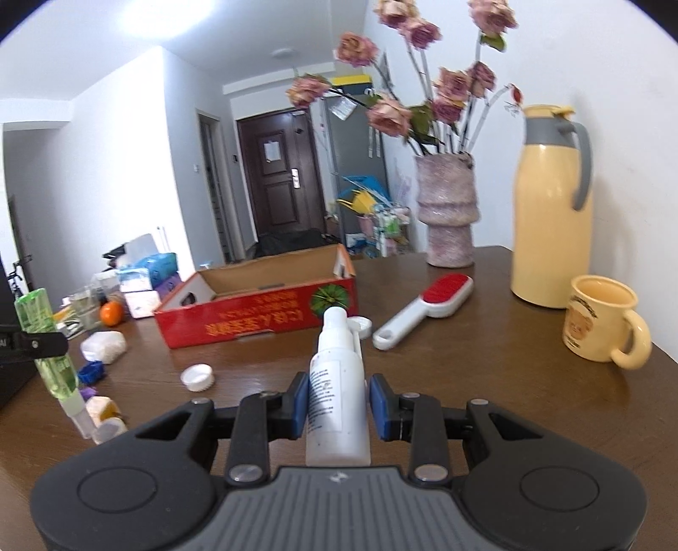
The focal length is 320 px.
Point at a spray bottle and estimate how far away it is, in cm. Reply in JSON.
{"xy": [337, 441], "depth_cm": 10.6}
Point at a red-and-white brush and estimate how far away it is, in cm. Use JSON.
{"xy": [448, 293], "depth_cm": 45.8}
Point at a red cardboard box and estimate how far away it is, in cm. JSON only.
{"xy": [279, 293], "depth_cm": 45.3}
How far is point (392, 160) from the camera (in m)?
2.508
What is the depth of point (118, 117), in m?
2.151
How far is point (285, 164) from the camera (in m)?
4.481
